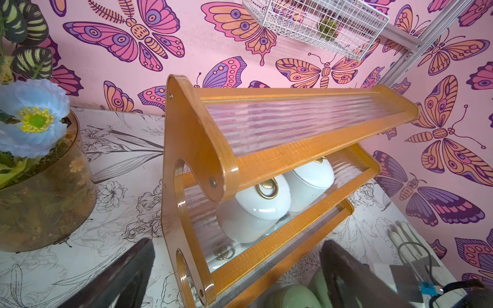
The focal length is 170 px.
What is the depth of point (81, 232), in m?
0.301
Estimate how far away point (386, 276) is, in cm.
24.9
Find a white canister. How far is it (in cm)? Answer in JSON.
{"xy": [247, 214], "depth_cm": 17.4}
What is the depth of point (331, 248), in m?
0.092
